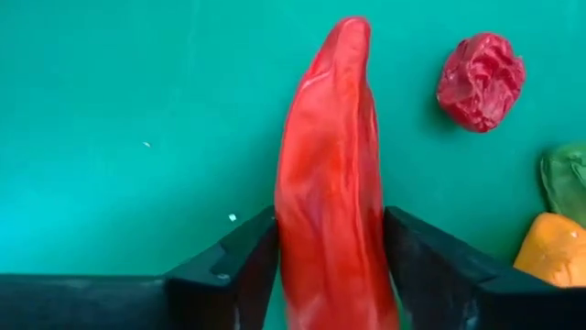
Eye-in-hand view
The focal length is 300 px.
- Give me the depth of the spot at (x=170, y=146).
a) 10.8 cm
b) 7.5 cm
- a
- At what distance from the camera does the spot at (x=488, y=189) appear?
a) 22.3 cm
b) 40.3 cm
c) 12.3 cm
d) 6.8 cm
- c
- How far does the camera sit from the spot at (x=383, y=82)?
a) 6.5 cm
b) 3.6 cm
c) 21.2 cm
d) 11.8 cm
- d
